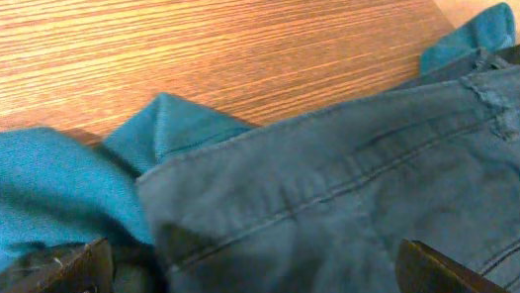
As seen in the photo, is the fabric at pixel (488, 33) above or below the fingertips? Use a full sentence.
The fabric at pixel (488, 33) appears above the fingertips in the photo.
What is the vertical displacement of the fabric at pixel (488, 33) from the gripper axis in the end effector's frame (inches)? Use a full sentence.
Measured in the wrist cam image, the fabric at pixel (488, 33)'s vertical distance from the end effector's aim line is 1.8 in up.
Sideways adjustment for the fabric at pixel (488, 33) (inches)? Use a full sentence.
Lining my fingers up with the fabric at pixel (488, 33) takes a sideways move of 6.0 in right.
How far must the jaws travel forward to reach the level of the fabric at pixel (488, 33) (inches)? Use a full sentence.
The along-axis distance from the fingertips to the fabric at pixel (488, 33) works out to 6.1 in.
